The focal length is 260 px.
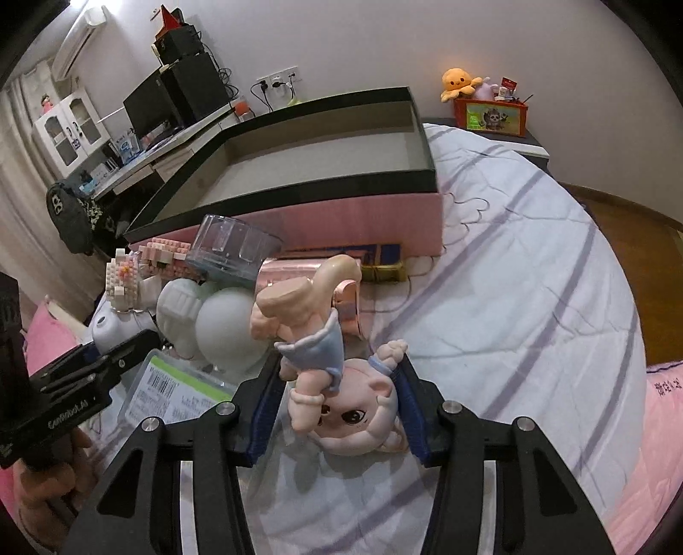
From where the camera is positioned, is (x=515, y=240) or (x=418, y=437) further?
(x=515, y=240)

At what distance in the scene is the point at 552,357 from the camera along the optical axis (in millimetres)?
95

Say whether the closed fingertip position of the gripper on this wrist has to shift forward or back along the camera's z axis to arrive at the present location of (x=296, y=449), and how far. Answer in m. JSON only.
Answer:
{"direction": "back", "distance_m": 0.022}

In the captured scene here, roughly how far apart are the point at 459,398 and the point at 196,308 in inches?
5.39

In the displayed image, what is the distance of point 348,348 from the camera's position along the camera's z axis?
133 mm

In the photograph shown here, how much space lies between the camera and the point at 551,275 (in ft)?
0.39

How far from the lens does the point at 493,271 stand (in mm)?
134

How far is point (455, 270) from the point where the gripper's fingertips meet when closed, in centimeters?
8.6

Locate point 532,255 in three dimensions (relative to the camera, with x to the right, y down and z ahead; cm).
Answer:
(12.3, -2.4, 13.1)

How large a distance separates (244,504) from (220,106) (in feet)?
5.01

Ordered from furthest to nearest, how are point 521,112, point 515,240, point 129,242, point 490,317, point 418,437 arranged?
point 521,112
point 129,242
point 515,240
point 490,317
point 418,437

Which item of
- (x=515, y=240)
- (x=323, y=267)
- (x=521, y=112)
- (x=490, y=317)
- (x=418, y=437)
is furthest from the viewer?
(x=521, y=112)

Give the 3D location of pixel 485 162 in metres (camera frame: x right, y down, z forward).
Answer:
(0.140, -0.122, 0.197)

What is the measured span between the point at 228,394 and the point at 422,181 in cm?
13.4

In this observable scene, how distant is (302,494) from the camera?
9.3 centimetres

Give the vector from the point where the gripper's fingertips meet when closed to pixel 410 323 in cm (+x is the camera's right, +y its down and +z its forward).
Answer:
(3.7, -2.1, 0.2)

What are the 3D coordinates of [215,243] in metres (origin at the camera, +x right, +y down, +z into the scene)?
(-0.064, -0.026, 0.129)

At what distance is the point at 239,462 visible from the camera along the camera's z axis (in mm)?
60

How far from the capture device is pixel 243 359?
0.413 ft

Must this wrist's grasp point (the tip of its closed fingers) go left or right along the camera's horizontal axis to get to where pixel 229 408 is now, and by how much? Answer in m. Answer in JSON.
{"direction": "left", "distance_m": 0.035}

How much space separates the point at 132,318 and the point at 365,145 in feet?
0.92

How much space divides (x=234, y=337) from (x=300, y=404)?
0.06m

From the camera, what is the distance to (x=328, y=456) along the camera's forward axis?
4.01 inches

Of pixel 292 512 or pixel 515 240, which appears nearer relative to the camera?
pixel 292 512

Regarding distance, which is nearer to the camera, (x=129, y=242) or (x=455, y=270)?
(x=455, y=270)

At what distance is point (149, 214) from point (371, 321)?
255 mm

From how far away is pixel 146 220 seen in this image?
0.22 meters
